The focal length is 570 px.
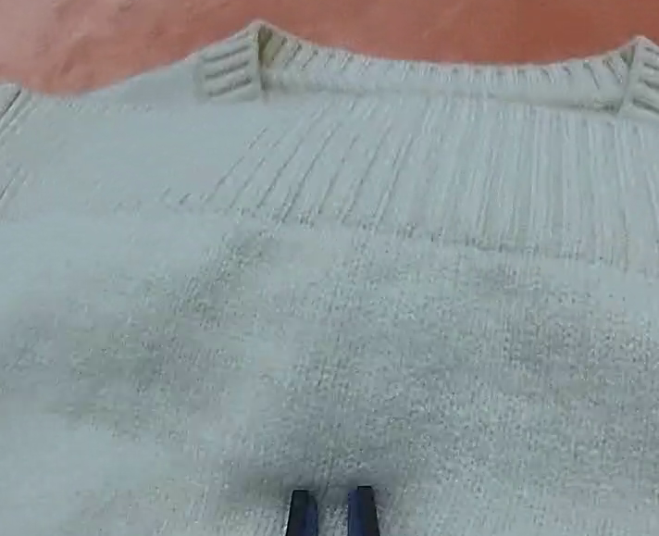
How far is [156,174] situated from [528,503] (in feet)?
0.50

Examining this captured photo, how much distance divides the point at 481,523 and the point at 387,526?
19mm

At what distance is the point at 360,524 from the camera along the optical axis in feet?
0.32

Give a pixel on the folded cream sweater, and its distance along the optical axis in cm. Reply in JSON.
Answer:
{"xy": [380, 342], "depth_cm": 12.9}

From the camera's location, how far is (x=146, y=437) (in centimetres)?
12.5

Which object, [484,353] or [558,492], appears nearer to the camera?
[558,492]

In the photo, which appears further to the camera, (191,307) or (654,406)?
(191,307)

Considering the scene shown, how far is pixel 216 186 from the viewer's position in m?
0.18

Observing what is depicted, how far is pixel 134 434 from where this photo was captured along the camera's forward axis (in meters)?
0.13

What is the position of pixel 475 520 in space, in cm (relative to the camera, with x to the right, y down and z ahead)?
(2.8, 4.8, 10.0)

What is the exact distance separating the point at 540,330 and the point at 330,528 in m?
0.06

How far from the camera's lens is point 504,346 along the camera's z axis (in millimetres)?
123

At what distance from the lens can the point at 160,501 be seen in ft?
0.37

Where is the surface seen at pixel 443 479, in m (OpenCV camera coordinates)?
(0.023, 0.042, 0.107)

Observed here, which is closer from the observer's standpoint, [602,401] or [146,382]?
[602,401]

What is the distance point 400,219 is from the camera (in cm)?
15.5

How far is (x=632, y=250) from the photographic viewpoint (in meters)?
0.14
